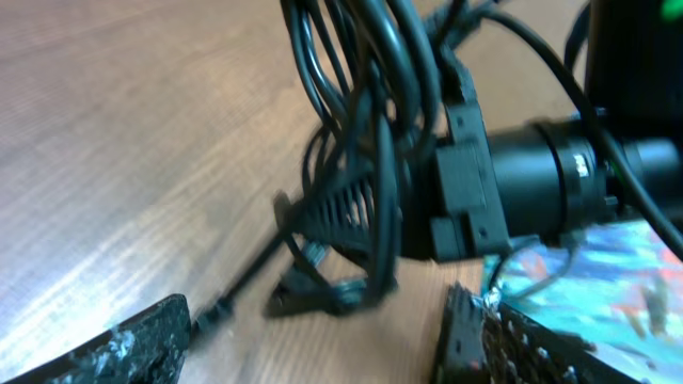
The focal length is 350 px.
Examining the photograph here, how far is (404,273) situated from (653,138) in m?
0.355

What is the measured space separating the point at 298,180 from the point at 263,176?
4.9cm

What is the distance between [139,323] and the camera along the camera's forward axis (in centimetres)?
7.3

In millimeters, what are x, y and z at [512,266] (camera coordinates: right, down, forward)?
(483, 209, 982)

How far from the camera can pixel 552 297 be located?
999 millimetres

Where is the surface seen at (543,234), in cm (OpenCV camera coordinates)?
(9.5, 2.0, 16.3)

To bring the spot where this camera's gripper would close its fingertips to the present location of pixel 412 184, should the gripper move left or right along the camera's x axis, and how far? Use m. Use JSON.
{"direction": "right", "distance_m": 0.033}

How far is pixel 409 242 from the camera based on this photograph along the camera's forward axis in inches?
6.36

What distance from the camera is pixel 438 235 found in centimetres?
14.2

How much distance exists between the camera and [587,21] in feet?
0.539

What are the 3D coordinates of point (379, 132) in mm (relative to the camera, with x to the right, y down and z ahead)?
(12, -20, 114)

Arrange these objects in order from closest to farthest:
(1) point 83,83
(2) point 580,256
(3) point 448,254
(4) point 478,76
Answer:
(3) point 448,254 < (1) point 83,83 < (4) point 478,76 < (2) point 580,256

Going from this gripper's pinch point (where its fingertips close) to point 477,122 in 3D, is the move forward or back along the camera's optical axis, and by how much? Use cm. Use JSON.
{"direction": "forward", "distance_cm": 4.8}

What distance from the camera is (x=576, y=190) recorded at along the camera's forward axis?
0.151 m

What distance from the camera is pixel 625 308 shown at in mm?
920

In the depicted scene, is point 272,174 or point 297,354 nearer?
point 297,354

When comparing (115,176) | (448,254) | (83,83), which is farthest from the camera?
(83,83)

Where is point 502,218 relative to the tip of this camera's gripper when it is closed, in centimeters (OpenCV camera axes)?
(6.3, -2.4, 4.0)

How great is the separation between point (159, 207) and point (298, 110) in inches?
10.21

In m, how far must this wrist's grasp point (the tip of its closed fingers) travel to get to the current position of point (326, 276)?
0.322

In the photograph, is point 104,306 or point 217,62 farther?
point 217,62

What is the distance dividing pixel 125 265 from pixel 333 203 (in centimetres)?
24.0

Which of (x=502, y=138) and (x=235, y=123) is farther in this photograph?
(x=235, y=123)

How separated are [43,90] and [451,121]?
418mm

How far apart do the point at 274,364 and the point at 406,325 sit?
17.4 cm

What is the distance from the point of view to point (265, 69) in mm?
544

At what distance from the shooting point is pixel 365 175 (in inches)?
6.83
